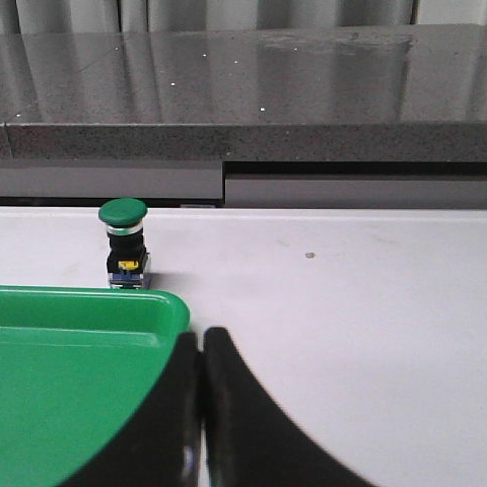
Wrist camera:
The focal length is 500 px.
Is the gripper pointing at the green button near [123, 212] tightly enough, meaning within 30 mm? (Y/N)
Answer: N.
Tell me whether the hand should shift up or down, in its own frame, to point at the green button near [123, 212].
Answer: Down.
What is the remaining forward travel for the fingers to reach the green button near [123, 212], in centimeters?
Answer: Around 27.0 cm.
